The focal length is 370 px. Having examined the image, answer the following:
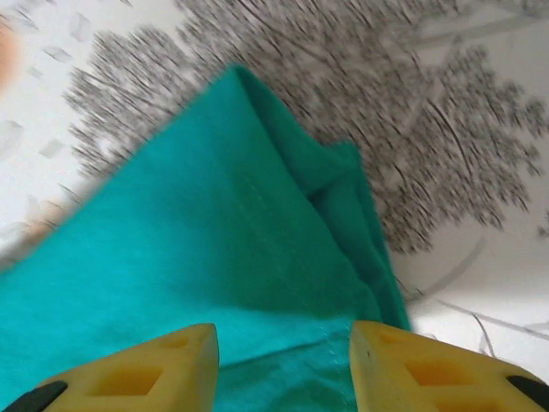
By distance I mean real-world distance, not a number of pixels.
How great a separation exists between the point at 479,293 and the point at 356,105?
0.064 meters

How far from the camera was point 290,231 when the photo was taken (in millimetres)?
107

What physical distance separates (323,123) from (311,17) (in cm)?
3.0

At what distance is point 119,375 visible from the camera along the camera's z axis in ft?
0.233

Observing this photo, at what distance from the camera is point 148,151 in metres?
0.116

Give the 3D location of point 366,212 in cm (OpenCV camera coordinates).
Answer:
(2.7, 0.2, 10.5)

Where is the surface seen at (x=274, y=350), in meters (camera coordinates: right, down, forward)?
(0.000, 0.047, 0.119)

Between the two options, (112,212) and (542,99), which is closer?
(542,99)

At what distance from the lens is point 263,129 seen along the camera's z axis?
10.4 cm

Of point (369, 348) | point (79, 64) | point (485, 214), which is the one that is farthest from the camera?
point (79, 64)

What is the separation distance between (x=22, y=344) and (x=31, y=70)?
10.2cm

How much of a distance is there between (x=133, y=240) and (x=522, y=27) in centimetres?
12.7

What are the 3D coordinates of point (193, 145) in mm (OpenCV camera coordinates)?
(-25, -18, 110)

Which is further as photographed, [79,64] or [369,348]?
[79,64]

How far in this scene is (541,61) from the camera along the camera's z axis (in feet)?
0.295

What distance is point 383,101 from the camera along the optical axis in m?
0.100

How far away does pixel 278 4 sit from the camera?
102mm

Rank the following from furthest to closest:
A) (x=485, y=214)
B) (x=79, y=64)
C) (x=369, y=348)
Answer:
(x=79, y=64), (x=485, y=214), (x=369, y=348)

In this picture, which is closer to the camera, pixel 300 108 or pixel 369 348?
pixel 369 348

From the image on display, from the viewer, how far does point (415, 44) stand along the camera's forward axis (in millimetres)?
96

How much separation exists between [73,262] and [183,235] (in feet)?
0.147

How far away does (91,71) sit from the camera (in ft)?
0.391
